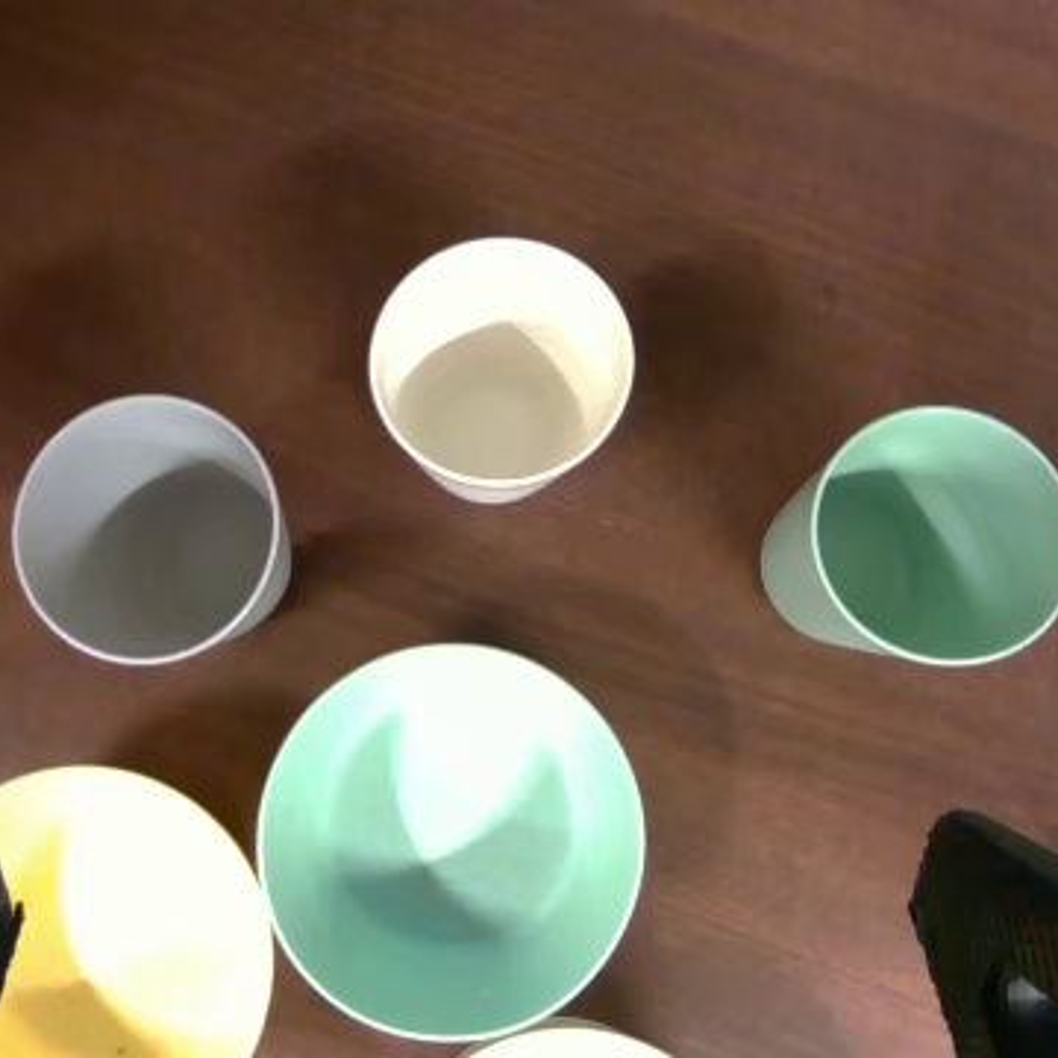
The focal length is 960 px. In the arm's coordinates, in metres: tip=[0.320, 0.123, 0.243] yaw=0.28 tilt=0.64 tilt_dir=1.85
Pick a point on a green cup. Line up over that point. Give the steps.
Green cup: pixel (454, 827)
Going straight down, the gripper lands at: (466, 752)
Offset right in the image ≈ -0.003 m
Offset up in the image ≈ -0.026 m
Image right, in the arm's axes = (cos(yaw), sin(yaw)) = (cos(0.28), sin(0.28)) = (0.961, 0.276)
Image up, in the arm's axes = (-sin(yaw), cos(yaw)) = (-0.276, 0.961)
Move = offset right · image right + offset up · image up = -0.003 · (0.961, 0.276) + (-0.026) · (-0.276, 0.961) = (0.004, -0.026) m
New position = tip + move = (0.320, 0.123) + (0.004, -0.026) = (0.324, 0.097) m
Length of the move = √(0.004² + (-0.026)²) = 0.026 m
Already lined up (within 0.02 m)? 0.026 ≥ 0.02, so no
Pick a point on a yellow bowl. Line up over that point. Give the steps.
Yellow bowl: pixel (139, 980)
Going straight down, the gripper lands at: (466, 752)
Offset right in the image ≈ -0.112 m
Offset up in the image ≈ -0.080 m
Image right, in the arm's axes = (cos(yaw), sin(yaw)) = (cos(0.28), sin(0.28)) = (0.961, 0.276)
Image up, in the arm's axes = (-sin(yaw), cos(yaw)) = (-0.276, 0.961)
Move = offset right · image right + offset up · image up = -0.112 · (0.961, 0.276) + (-0.080) · (-0.276, 0.961) = (-0.086, -0.108) m
New position = tip + move = (0.320, 0.123) + (-0.086, -0.108) = (0.234, 0.015) m
Length of the move = √((-0.086)² + (-0.108)²) = 0.138 m
Already lined up (within 0.02 m)? 0.138 ≥ 0.02, so no
